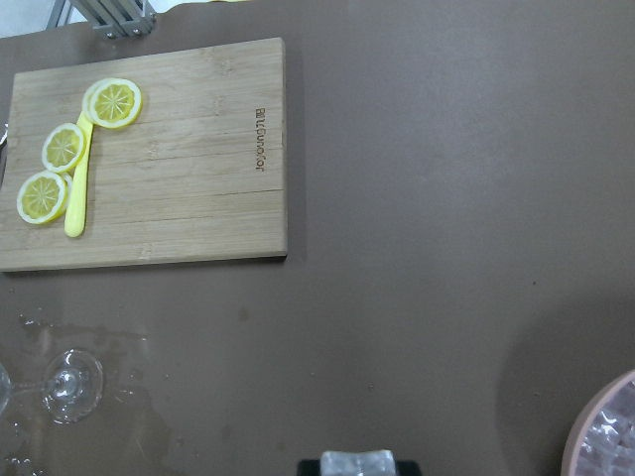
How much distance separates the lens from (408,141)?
46.2 centimetres

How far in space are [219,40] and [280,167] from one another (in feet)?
0.606

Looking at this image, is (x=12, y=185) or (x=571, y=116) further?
(x=12, y=185)

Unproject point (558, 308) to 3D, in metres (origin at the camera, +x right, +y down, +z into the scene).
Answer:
(0.210, 0.063, 0.402)

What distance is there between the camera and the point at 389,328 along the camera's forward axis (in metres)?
0.422

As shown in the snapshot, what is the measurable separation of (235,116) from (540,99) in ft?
1.005

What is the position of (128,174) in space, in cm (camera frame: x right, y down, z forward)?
(-20.2, -6.7, 48.8)

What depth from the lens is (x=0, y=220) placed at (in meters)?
0.502

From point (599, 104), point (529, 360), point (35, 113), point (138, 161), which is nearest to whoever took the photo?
point (529, 360)

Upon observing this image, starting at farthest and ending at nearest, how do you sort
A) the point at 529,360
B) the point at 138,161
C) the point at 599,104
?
the point at 138,161
the point at 599,104
the point at 529,360

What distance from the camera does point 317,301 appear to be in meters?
0.439

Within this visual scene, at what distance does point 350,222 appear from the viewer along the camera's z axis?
45.2 centimetres

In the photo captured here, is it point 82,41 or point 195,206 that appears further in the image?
point 82,41

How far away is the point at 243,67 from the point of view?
0.496 m

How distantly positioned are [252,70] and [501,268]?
1.063 feet

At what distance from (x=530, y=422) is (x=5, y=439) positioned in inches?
19.73

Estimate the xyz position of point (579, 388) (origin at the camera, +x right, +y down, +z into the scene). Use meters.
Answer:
(0.219, 0.127, 0.384)

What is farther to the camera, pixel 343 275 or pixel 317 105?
pixel 317 105

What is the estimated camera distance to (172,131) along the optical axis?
19.37 inches

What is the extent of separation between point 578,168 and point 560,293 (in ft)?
0.393

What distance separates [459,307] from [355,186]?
6.01 inches

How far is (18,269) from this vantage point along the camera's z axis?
487mm

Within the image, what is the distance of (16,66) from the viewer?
0.571 meters
